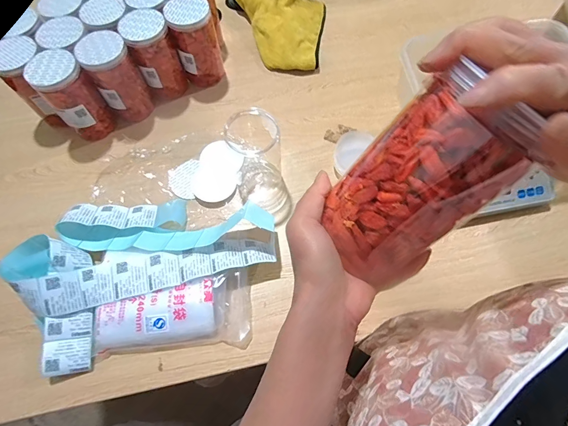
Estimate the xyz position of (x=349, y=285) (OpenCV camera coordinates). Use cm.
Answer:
(4.7, 5.1, 24.1)

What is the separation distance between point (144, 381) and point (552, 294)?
51.1cm

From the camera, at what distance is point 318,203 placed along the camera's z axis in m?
0.259

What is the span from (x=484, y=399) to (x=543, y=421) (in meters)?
0.026

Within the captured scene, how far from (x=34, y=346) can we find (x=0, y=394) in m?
0.069

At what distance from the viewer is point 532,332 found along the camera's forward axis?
197 millimetres

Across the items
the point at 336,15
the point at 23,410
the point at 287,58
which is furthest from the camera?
the point at 336,15

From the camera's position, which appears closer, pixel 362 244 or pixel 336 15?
pixel 362 244

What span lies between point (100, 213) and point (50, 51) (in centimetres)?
29.0

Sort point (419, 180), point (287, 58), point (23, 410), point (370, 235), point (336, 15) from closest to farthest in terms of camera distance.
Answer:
point (419, 180) < point (370, 235) < point (23, 410) < point (287, 58) < point (336, 15)

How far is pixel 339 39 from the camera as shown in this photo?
2.601 feet

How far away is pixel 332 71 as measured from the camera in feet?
2.463

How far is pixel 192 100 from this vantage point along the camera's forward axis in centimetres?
71.8

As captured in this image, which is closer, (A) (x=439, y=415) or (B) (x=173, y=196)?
(A) (x=439, y=415)

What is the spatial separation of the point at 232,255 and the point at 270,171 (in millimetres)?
187

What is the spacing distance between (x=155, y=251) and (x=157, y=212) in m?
0.090

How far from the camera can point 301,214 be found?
251 millimetres

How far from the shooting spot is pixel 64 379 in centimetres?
49.2

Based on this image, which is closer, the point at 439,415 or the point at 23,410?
the point at 439,415

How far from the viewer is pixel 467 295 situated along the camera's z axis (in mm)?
550

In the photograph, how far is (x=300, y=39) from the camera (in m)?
0.760

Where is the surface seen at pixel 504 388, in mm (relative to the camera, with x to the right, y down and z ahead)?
(112, 90, 172)

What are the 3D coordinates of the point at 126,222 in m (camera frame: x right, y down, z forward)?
(-0.264, 0.016, 0.569)
